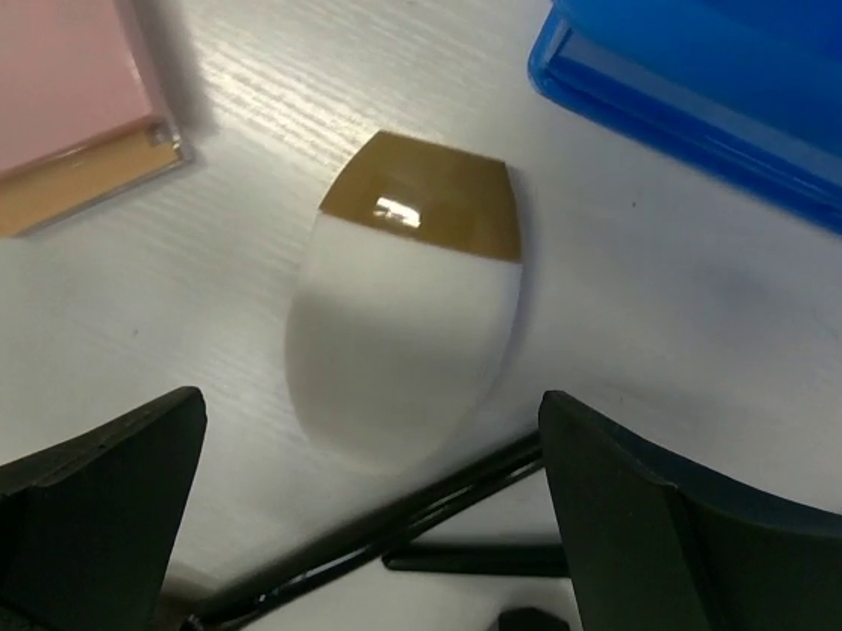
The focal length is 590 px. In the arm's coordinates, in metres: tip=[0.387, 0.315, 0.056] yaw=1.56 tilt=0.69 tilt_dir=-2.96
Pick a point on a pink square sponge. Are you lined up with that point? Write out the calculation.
Pink square sponge: at (26, 75)
Spot straight below the gripper: (377, 388)
Error right in the image: about -0.094 m
Error up in the image: about 0.083 m
Image right, in the arm's axes = (cos(yaw), sin(yaw)) = (cos(1.56), sin(1.56)) = (0.011, 1.000)
Image up, in the arm's axes = (-sin(yaw), cos(yaw)) = (-1.000, 0.011)
Move = error right * image right + error up * image up = -0.094 * (0.011, 1.000) + 0.083 * (-1.000, 0.011) = (-0.084, -0.093) m
Target = tip + move = (0.387, 0.315) + (-0.084, -0.093) = (0.303, 0.222) m
Length of the move = sqrt((-0.084)^2 + (-0.093)^2) = 0.125 m
Lined up (within 0.02 m)? 0.125 >= 0.02, so no
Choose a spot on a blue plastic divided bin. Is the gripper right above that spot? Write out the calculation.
Blue plastic divided bin: at (710, 90)
Spot straight below the gripper: (377, 388)
Error right in the image: about 0.057 m
Error up in the image: about 0.065 m
Image right, in the arm's axes = (cos(yaw), sin(yaw)) = (cos(1.56), sin(1.56)) = (0.011, 1.000)
Image up, in the arm's axes = (-sin(yaw), cos(yaw)) = (-1.000, 0.011)
Move = error right * image right + error up * image up = 0.057 * (0.011, 1.000) + 0.065 * (-1.000, 0.011) = (-0.064, 0.058) m
Target = tip + move = (0.387, 0.315) + (-0.064, 0.058) = (0.323, 0.373) m
Length of the move = sqrt((-0.064)^2 + 0.058^2) = 0.086 m
Lined up (within 0.02 m)? 0.086 >= 0.02, so no
